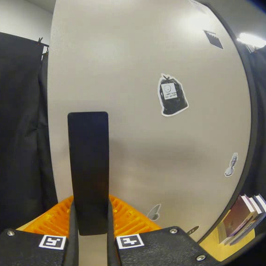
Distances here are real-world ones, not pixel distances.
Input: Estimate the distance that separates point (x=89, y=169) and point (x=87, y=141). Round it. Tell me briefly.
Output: 3 cm
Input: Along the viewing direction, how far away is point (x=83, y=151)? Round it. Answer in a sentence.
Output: That's 12 cm.
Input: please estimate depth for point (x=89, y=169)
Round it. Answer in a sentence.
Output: It's 12 cm away.
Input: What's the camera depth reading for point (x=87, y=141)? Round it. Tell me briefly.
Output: 12 cm from the camera.
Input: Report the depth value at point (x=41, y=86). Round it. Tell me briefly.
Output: Looks like 58 cm.
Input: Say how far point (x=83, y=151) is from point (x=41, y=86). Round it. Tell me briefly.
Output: Straight line: 65 cm.
